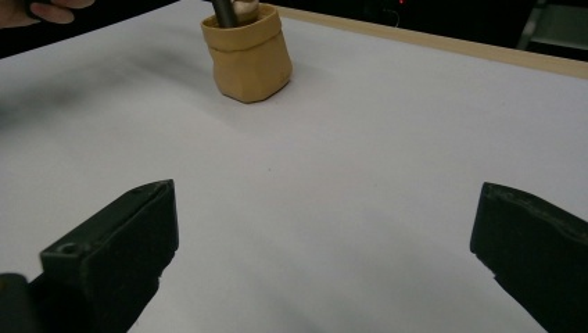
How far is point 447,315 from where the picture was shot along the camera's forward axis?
0.152m

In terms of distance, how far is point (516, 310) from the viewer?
150 millimetres

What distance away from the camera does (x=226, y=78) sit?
303mm

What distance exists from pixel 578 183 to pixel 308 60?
28.3 centimetres

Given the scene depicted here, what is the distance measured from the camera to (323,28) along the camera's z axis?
444mm

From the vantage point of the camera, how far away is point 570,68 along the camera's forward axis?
1.007 ft

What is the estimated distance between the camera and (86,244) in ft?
0.188

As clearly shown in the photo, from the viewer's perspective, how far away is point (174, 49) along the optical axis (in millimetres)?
448

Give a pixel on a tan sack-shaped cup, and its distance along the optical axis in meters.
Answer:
(247,57), 0.283 meters

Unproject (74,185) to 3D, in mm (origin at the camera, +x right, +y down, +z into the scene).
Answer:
(-186, 16, 254)

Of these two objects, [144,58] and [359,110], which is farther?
[144,58]

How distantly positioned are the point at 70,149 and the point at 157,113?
8.8 cm

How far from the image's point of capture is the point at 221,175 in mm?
243

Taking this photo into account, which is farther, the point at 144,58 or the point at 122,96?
the point at 144,58

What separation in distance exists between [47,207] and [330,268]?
228mm

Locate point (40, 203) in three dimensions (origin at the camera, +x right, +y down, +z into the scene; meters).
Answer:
(-0.205, 0.030, 0.242)

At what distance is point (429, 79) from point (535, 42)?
1.417 metres

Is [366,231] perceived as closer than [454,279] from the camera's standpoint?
No
